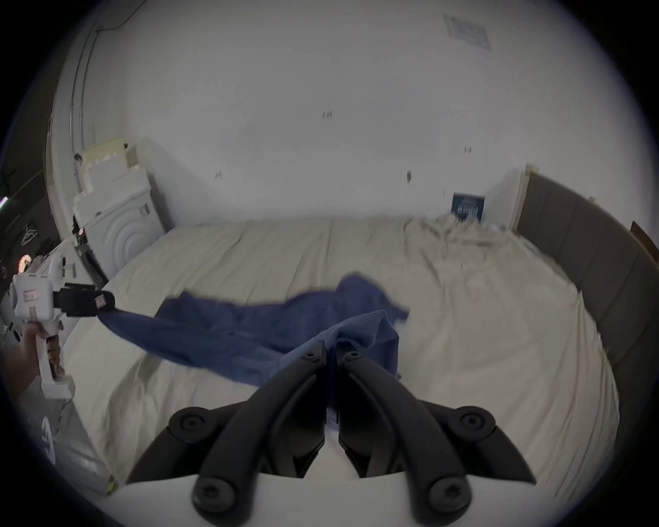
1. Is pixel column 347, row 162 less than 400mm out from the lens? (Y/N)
N
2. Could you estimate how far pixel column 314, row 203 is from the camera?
911mm
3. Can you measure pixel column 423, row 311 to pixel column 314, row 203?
716mm
